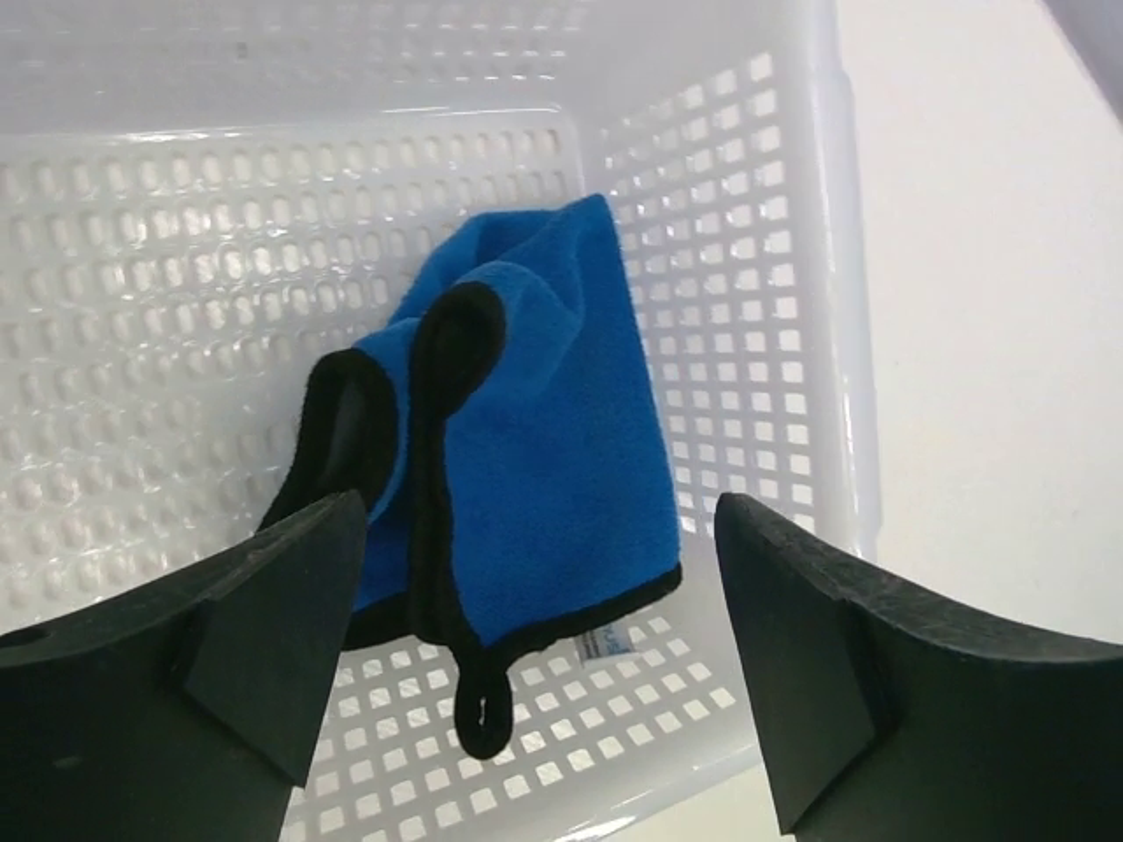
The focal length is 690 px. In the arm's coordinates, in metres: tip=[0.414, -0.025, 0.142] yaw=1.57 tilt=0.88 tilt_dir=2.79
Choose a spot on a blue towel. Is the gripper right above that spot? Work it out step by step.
Blue towel: at (520, 499)
Where the gripper would land: (449, 460)
Gap right in the image ≈ 0.025 m
Gap up in the image ≈ -0.015 m
Image right, in the arm's axes = (cos(yaw), sin(yaw)) = (cos(1.57), sin(1.57)) = (0.001, 1.000)
Image up, in the arm's axes = (-sin(yaw), cos(yaw)) = (-1.000, 0.001)
Move = gap right × image right + gap up × image up = 0.025 × (0.001, 1.000) + (-0.015) × (-1.000, 0.001) = (0.015, 0.025) m
Goal = tip + move = (0.414, -0.025) + (0.015, 0.025) = (0.429, 0.000) m
Distance to move = √(0.015² + 0.025²) = 0.029 m
Lined up (within 0.02 m)? 0.029 ≥ 0.02, so no
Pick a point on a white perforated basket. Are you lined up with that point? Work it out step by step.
White perforated basket: at (236, 174)
Where the gripper would land: (449, 460)
Gap right in the image ≈ -0.064 m
Gap up in the image ≈ 0.098 m
Image right, in the arm's axes = (cos(yaw), sin(yaw)) = (cos(1.57), sin(1.57)) = (0.001, 1.000)
Image up, in the arm's axes = (-sin(yaw), cos(yaw)) = (-1.000, 0.001)
Move = gap right × image right + gap up × image up = -0.064 × (0.001, 1.000) + 0.098 × (-1.000, 0.001) = (-0.098, -0.064) m
Goal = tip + move = (0.414, -0.025) + (-0.098, -0.064) = (0.316, -0.089) m
Distance to move = √((-0.098)² + (-0.064)²) = 0.117 m
Lined up (within 0.02 m)? 0.117 ≥ 0.02, so no
